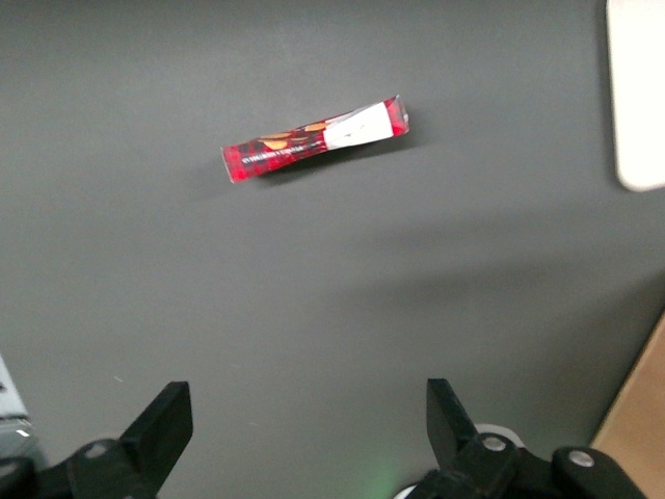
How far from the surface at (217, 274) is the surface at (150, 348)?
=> 7.0 in
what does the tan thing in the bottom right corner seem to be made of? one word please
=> wood
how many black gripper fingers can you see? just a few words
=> two of them
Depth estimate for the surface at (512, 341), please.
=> 24.3 in
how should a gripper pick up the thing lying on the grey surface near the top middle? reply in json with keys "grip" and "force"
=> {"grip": "across the narrow sides, near the middle", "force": "gentle, so the packaging doesn't get crushed"}
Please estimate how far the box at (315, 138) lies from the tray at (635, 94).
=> 16.5 in
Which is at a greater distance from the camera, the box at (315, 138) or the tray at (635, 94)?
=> the tray
